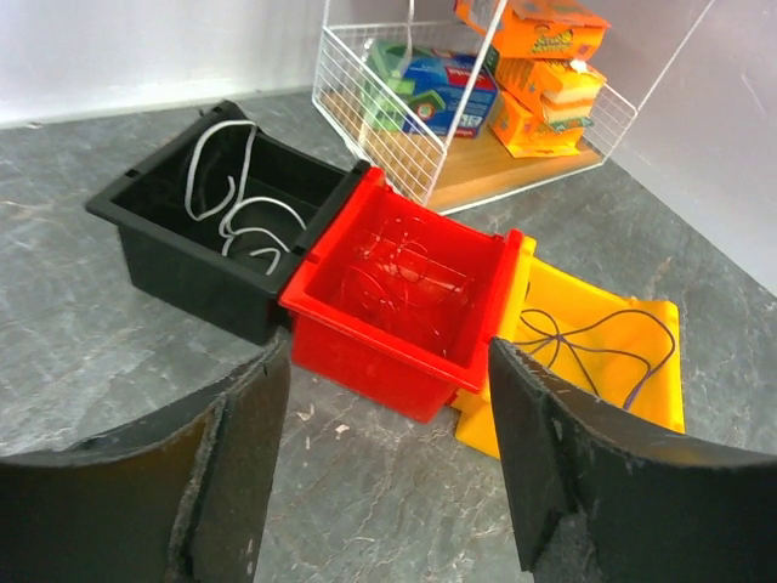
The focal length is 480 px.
Query: Looking at the picture, would you say the red bin at (397, 294) is left or right of the black bin at (174, 242)?
Result: right
Query: Is the yellow bin at (576, 304) to the right of the parallel jaws? Yes or no?
Result: Yes.
Query: Destination is the red bin at (397, 294). Moving the black bin at (174, 242) there: closer to the camera or farther from the camera?
Result: farther
Query: Against the yellow bin at (576, 304) as a reference, what is the depth of the black bin at (174, 242) relative to the camera? Answer farther or closer.
Result: closer
